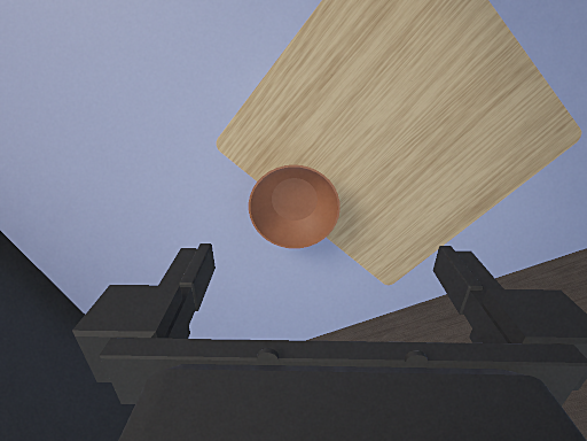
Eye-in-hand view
estimated 3D distance, the bowl at pixel column 294, row 207 to pixel column 462, row 193 (centimeters): 26
estimated 3D distance, pixel column 110, row 139 to pixel column 378, row 338 (centimeters): 139
the bowl at pixel column 294, row 207 distance from lens (centimeters): 48
3D distance between pixel column 226, row 67 and pixel column 511, row 54 (centimeters): 36
pixel column 226, row 67 depth (from camera) (centimeters): 40
measured depth of pixel column 462, row 193 (centimeters): 47
pixel column 511, row 54 distance to camera (centimeters): 39
